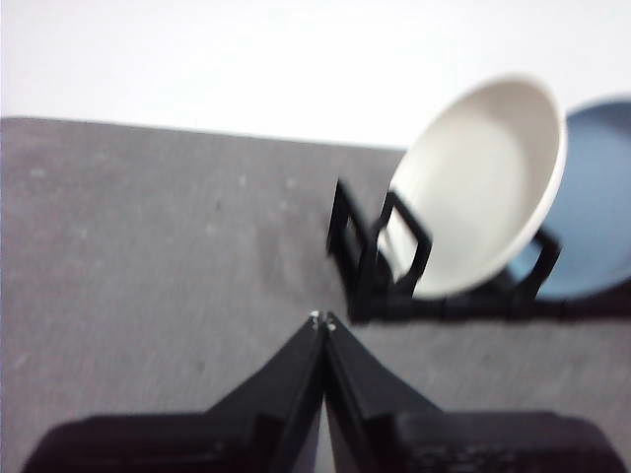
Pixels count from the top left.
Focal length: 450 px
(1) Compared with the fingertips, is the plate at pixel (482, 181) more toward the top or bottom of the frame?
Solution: top
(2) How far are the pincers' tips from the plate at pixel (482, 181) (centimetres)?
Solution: 32 centimetres
